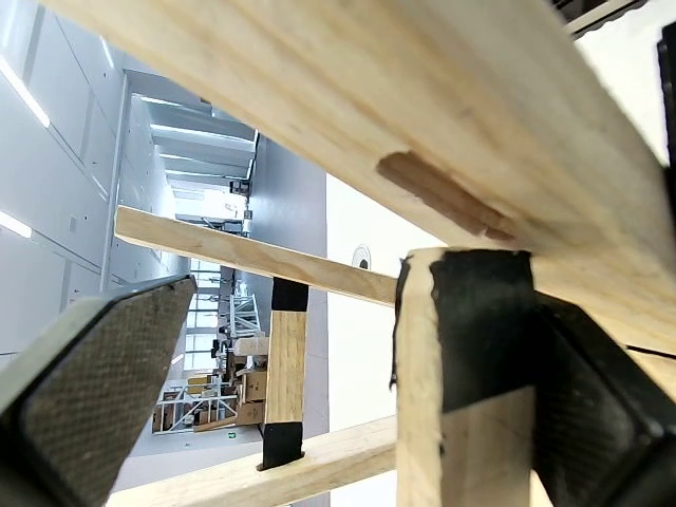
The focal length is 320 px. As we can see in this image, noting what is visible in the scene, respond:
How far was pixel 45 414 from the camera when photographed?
97 mm

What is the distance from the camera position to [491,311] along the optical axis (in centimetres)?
7.1

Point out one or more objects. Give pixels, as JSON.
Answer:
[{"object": "joint", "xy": [466, 317]}]

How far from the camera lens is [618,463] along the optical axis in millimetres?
78

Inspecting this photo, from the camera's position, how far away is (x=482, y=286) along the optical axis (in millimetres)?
73

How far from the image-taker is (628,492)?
80mm

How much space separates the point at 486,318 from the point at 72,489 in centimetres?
13.9

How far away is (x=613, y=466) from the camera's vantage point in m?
0.08

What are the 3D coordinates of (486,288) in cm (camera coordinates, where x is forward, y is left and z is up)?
(7.2, -3.4, -0.4)

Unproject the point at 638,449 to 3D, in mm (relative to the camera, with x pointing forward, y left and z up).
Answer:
(80, -76, -45)

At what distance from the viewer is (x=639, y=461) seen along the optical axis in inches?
3.10

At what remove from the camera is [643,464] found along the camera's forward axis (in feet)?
0.26
